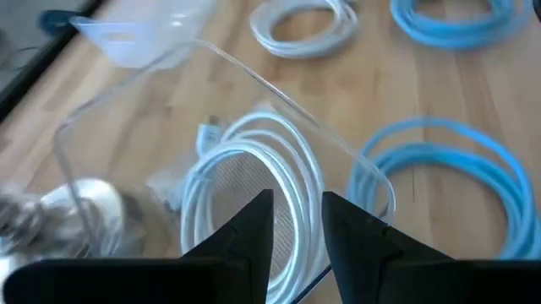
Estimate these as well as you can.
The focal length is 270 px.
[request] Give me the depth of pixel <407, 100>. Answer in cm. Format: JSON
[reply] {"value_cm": 30.6}
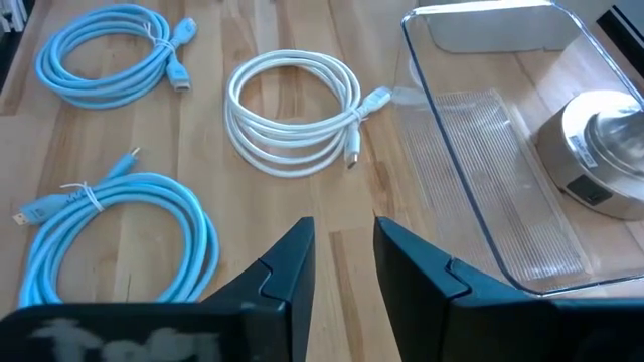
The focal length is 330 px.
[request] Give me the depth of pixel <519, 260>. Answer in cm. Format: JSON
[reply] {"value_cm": 28.0}
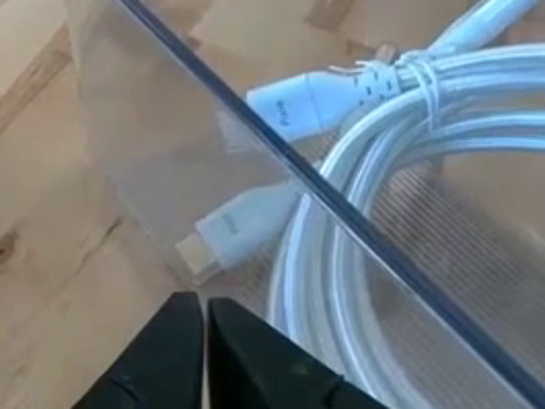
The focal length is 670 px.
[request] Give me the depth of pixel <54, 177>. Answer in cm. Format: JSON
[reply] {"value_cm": 25.2}
